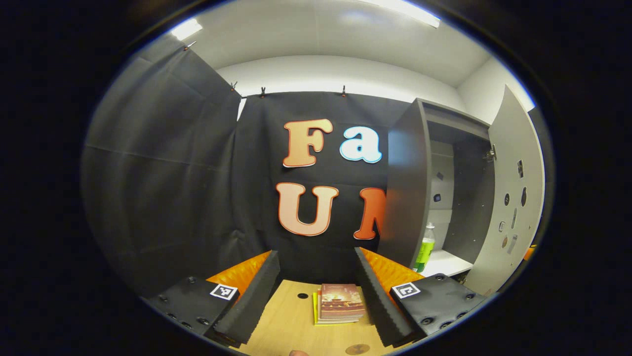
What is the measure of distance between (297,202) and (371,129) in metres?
0.660

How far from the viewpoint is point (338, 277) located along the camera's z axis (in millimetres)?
796

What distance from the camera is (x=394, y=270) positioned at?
93mm

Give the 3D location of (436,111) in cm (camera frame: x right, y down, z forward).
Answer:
(41.9, -26.0, 37.0)

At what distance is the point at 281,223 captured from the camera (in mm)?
891

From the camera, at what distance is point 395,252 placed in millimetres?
444

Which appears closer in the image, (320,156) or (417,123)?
(417,123)

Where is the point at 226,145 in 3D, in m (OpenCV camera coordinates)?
(-0.544, -0.233, 0.855)

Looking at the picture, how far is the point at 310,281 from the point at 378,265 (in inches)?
39.68

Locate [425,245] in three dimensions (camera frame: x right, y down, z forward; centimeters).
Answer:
(36.7, 25.2, 37.7)

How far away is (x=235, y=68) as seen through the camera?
143.3 centimetres

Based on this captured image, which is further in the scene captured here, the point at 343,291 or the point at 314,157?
the point at 314,157

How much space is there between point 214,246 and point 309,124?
0.993 meters

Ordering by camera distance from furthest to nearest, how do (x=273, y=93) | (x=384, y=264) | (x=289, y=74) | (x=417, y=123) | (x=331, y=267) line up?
(x=289, y=74) → (x=273, y=93) → (x=331, y=267) → (x=417, y=123) → (x=384, y=264)

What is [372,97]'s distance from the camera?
896 millimetres

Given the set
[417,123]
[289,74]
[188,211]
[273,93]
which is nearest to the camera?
[417,123]

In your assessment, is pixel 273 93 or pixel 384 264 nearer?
pixel 384 264

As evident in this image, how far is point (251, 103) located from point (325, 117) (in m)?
0.567

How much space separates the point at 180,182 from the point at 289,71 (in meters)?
1.521

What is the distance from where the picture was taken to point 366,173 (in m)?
0.841

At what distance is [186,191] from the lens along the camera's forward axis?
53.7 cm

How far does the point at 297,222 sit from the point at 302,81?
1413 millimetres

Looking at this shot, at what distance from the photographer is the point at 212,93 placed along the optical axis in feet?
2.074
